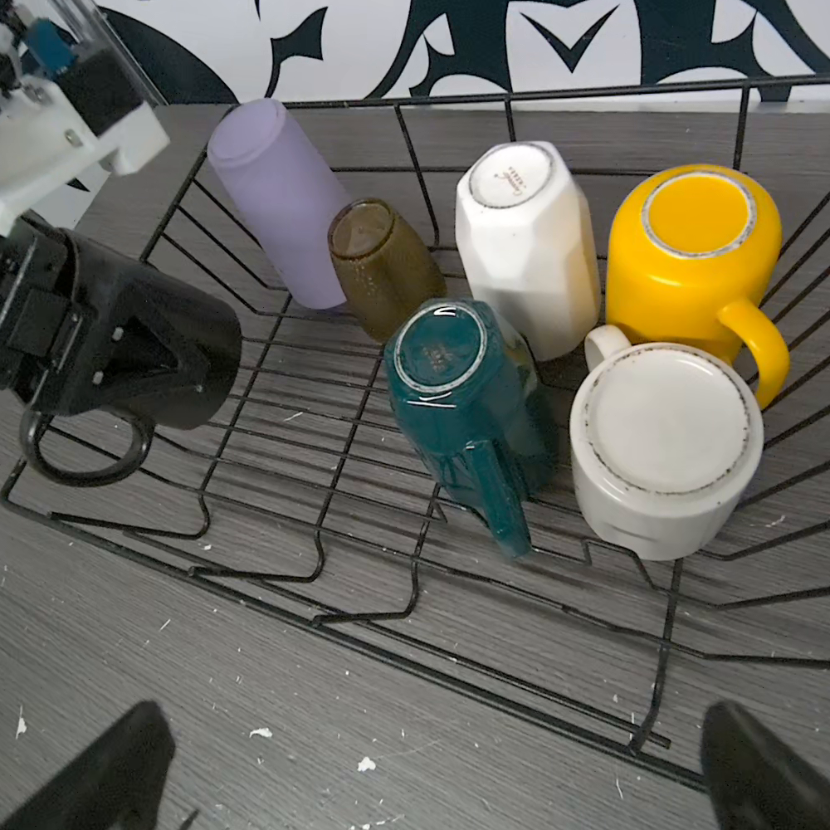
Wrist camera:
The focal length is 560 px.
How far does the hand have to reach forward to get level with the lilac tumbler at (270, 199), in centimetres? A rough figure will do. Leave out the unit.

34

For alignment with the lilac tumbler at (270, 199), how should the TCP move sideways and vertically in the tool frame, in centimetres? A rough figure will do.

left: 11; up: 4

